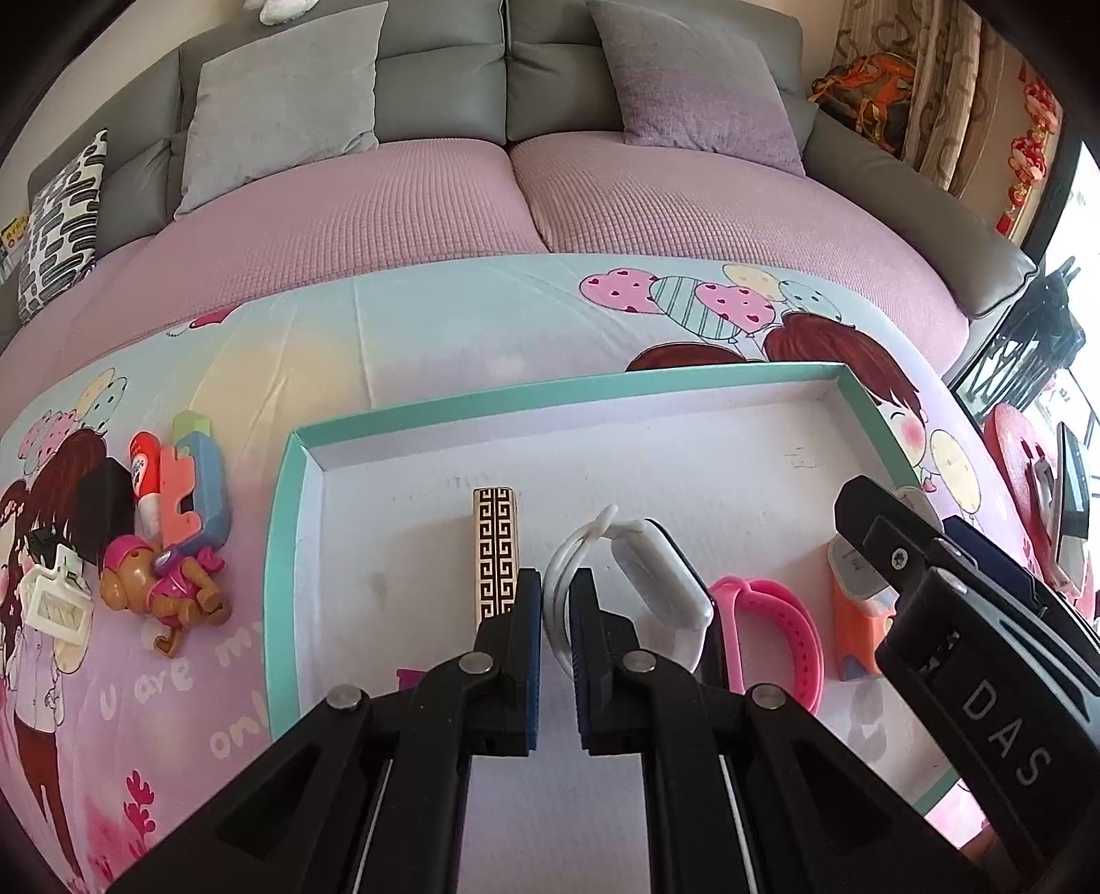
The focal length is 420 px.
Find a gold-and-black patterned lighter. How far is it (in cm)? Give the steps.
Position in the image: (496, 555)
Endpoints: (475, 557), (517, 556)
Span in pixels = √((517 - 475)² + (557 - 556)²) = 42 px
Physical span ≈ 1.5 cm
Distance from the camera = focal length × physical span / span in pixels = 420 × 1.5 / 42 = 15.0 cm
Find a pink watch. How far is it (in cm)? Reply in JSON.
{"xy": [777, 633], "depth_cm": 14.6}
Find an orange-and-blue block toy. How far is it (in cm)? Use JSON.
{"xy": [194, 489], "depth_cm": 15.3}
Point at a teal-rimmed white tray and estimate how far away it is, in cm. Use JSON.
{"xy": [285, 522], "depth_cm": 14.0}
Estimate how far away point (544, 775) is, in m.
0.12
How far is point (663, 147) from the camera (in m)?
0.53
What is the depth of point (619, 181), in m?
0.41
